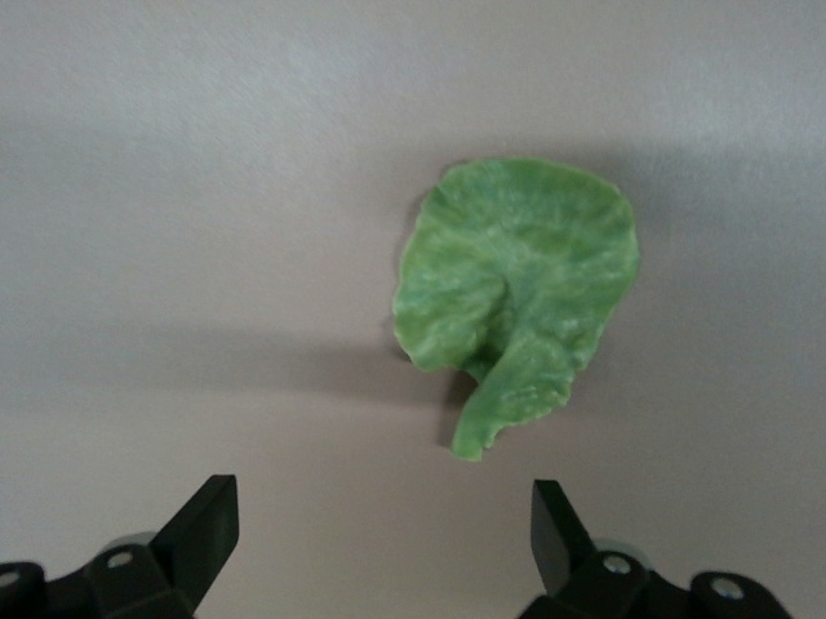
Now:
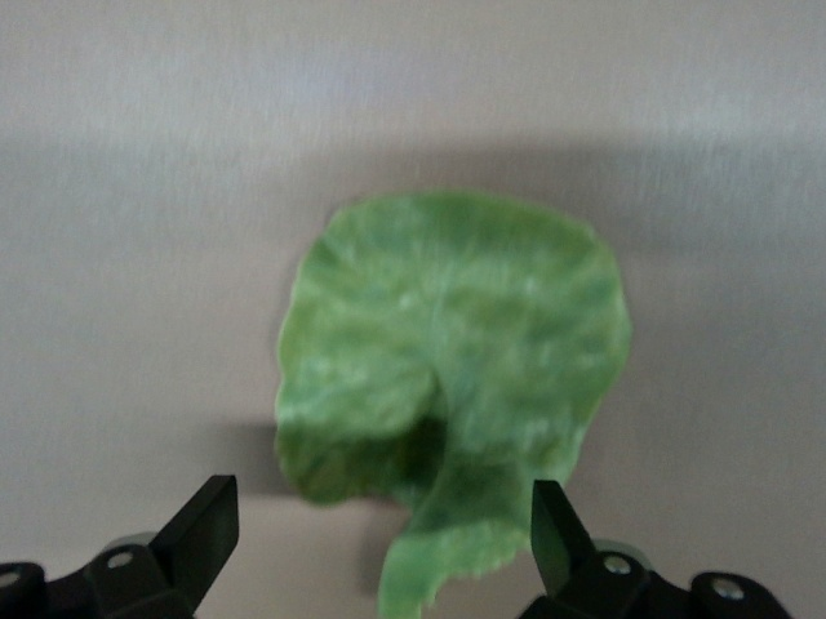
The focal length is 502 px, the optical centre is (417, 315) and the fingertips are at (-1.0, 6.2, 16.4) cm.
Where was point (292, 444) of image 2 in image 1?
[404, 327]
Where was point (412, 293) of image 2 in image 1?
[495, 226]
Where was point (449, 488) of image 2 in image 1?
[509, 361]
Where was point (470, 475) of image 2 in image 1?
[524, 353]
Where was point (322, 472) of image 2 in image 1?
[424, 347]
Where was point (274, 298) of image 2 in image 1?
[399, 226]
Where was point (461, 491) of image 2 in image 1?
[517, 364]
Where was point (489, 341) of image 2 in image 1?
[544, 260]
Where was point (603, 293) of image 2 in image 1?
[622, 230]
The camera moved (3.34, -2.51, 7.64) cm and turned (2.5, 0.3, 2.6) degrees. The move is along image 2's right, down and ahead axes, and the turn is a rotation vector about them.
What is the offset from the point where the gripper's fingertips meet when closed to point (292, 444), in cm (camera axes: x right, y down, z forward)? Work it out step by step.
Match in image 1: (404, 327)
Lens distortion: small
Without the rotation = (404, 327) rotated by (-2.5, -0.3, -2.6) degrees = (402, 350)
Parallax in x = 402 - 292 = 110 px
Pixels from centre = 402 - 417 = -15 px
Depth = (focal length * move right - pixels from centre * move ahead) / parallax = (502 * 3.34 - (-15) * 7.64) / 110 = (1676.68 - (-114.6)) / 110 = 1791.28 / 110 = 16.3 cm
Right of the camera = (x - centre x) * depth / focal length = (292 - 417) * 16.3 / 502 = -4.1 cm
Down from the camera = (y - centre y) * depth / focal length = (444 - 315) * 16.3 / 502 = 4.2 cm
Offset = (right, down, depth) - fingertips = (-4.1, 4.2, 16.3) - (-1.0, 6.2, 16.4) = (-3.1, -2.0, -0.1) cm
Between the fingers? no
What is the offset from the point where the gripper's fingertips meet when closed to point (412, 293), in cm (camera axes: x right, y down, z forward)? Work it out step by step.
Match in image 1: (495, 226)
Lens distortion: small
Without the rotation = (495, 226) rotated by (-2.5, -0.3, -2.6) degrees = (488, 245)
Parallax in x = 488 - 412 = 76 px
Pixels from centre = 488 - 417 = 71 px
Depth = (focal length * move right - pixels from centre * move ahead) / parallax = (502 * 3.34 - 71 * 7.64) / 76 = (1676.68 - 542.44) / 76 = 1134.24 / 76 = 14.9 cm
Right of the camera = (x - centre x) * depth / focal length = (412 - 417) * 14.9 / 502 = -0.1 cm
Down from the camera = (y - centre y) * depth / focal length = (293 - 315) * 14.9 / 502 = -0.7 cm
Offset = (right, down, depth) - fingertips = (-0.1, -0.7, 14.9) - (-1.0, 6.2, 16.4) = (0.9, -6.9, -1.5) cm
Between the fingers? no
